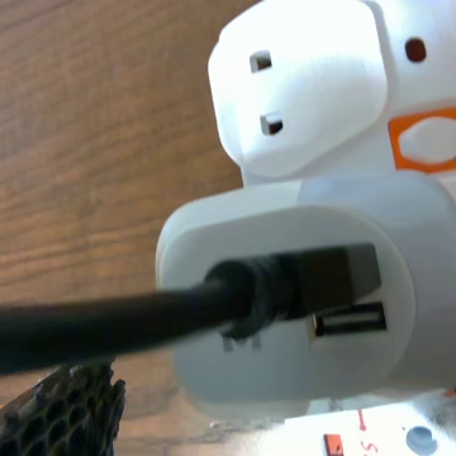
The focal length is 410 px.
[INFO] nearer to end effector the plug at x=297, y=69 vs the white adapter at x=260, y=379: the white adapter
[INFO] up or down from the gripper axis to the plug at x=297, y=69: up
